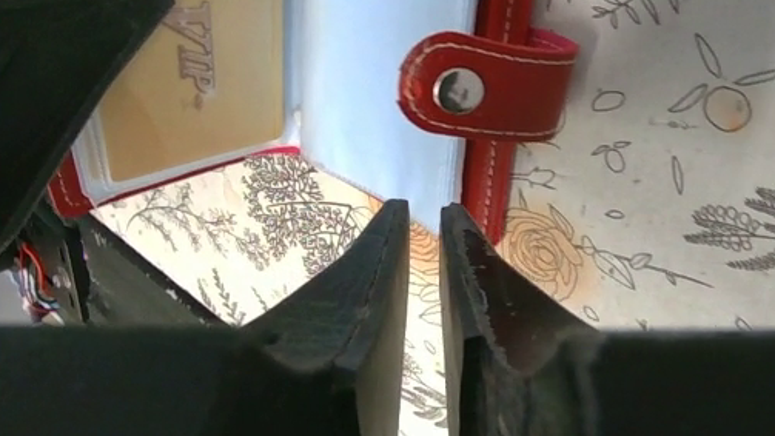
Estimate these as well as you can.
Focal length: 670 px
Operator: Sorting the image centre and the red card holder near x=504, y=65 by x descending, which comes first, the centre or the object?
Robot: The object
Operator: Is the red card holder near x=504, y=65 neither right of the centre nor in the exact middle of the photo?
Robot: No
